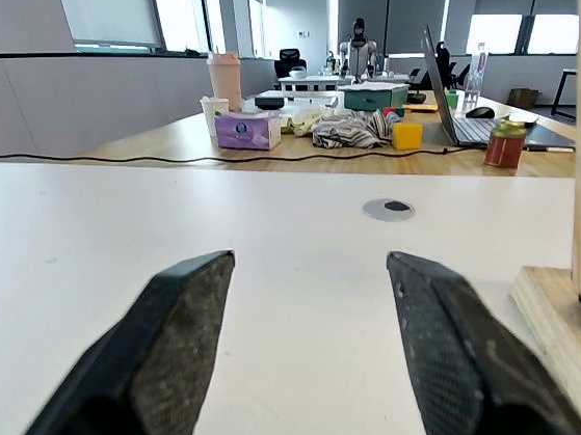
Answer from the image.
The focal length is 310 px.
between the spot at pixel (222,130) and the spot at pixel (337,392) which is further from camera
The spot at pixel (222,130).
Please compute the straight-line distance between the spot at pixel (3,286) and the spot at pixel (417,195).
About 41.5 centimetres.
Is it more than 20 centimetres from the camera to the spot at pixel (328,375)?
No.
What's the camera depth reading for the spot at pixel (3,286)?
About 25.8 centimetres.
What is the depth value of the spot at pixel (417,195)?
About 38.6 centimetres.
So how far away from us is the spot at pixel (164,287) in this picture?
About 6.9 centimetres.
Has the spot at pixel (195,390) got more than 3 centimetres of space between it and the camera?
Yes.
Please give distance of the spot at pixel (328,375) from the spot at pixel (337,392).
About 1.1 centimetres.
